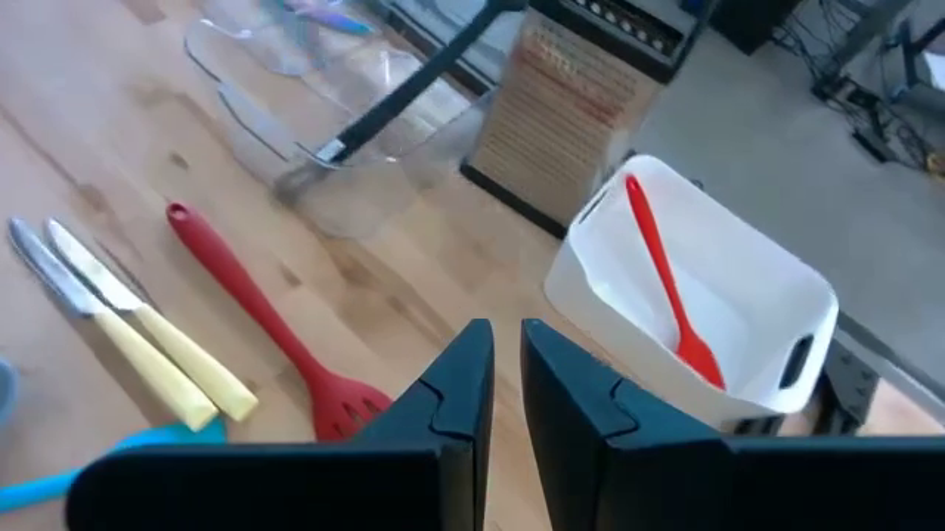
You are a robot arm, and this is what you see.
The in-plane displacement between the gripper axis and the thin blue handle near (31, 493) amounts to 25 cm to the left and 16 cm down.
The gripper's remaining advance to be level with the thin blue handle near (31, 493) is 11 cm.
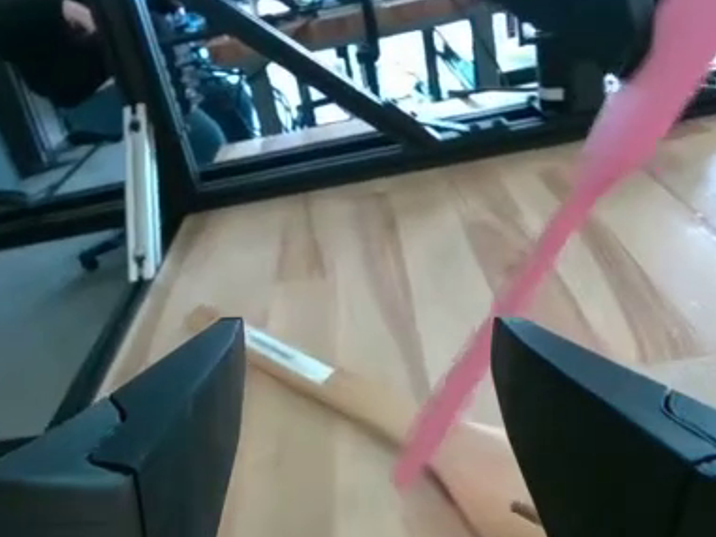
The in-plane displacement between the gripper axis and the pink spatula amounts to 8 cm to the right and 6 cm up.
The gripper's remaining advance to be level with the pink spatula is 5 cm.
